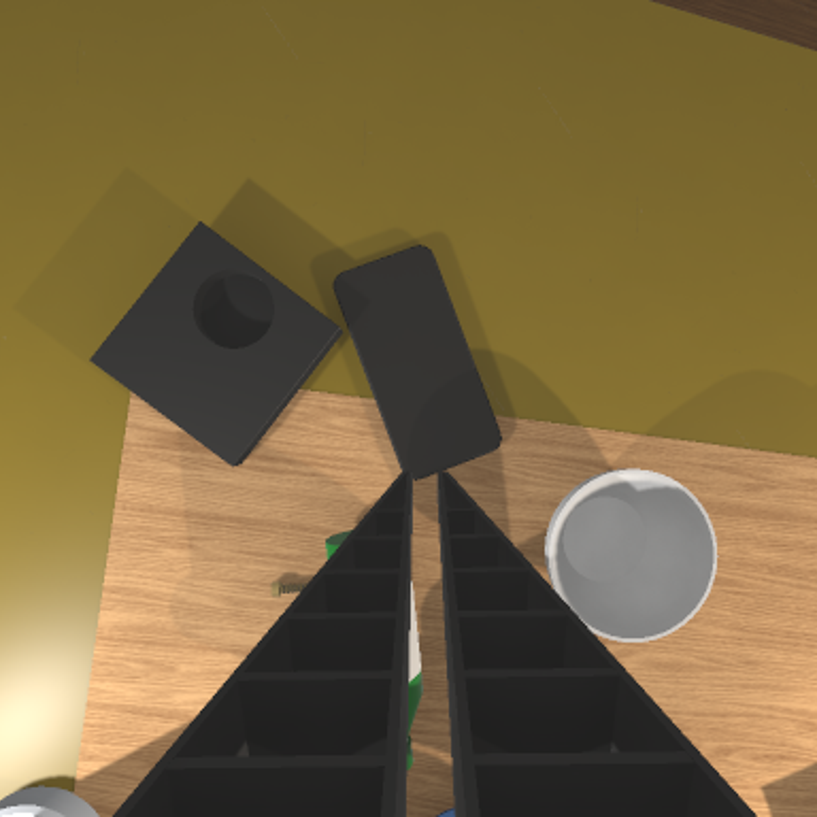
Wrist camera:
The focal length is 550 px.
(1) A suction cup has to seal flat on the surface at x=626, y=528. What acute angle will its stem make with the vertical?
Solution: 0 degrees
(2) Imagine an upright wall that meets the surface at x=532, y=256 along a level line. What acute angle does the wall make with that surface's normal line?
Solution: 0 degrees
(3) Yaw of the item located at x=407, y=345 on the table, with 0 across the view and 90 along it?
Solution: 69 degrees
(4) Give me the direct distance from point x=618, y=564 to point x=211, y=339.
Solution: 313mm
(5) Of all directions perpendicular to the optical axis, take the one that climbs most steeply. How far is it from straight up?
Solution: 88 degrees
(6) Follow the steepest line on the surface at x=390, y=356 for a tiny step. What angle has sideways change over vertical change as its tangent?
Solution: 90 degrees
